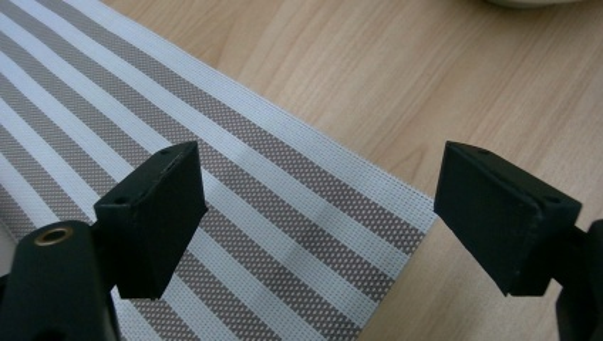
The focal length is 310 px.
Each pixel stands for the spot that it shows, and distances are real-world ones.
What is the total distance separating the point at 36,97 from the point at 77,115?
42mm

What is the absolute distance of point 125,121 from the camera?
179 millimetres

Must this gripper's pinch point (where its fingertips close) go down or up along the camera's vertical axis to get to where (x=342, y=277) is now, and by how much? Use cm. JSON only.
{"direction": "down", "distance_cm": 4.9}

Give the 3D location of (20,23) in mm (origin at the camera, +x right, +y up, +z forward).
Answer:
(-213, 112, 233)

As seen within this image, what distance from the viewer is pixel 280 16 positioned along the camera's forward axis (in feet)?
0.604

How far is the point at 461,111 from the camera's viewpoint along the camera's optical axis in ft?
0.467

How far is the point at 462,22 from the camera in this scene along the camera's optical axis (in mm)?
158

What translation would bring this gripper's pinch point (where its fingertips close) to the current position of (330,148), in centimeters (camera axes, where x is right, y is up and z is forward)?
(0.9, 0.6, 4.1)

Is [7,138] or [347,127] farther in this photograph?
[7,138]

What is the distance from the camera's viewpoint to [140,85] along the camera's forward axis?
187mm

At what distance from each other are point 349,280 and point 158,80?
0.157 metres

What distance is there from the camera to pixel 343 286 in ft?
0.414

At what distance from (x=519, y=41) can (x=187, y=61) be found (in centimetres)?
17.9

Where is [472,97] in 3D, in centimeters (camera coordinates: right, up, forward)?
(8.0, 3.4, 14.3)

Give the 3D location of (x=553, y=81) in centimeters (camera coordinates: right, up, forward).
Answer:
(11.4, 4.0, 13.9)

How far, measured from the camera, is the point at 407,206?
0.132m

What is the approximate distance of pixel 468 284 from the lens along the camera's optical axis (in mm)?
118

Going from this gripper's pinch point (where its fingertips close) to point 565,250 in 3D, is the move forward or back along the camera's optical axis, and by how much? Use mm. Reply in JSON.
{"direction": "back", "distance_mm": 42}

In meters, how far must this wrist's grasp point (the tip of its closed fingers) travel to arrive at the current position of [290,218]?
0.043

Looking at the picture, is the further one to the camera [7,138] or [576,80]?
[7,138]

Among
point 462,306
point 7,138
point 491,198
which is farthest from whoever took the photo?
point 7,138

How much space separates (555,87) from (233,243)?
162 mm

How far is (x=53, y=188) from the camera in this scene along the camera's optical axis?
0.568 ft

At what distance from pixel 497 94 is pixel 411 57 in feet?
0.144

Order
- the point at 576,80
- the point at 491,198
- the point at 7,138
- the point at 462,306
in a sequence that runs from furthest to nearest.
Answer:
the point at 7,138, the point at 576,80, the point at 462,306, the point at 491,198

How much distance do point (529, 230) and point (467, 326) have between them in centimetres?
6.6
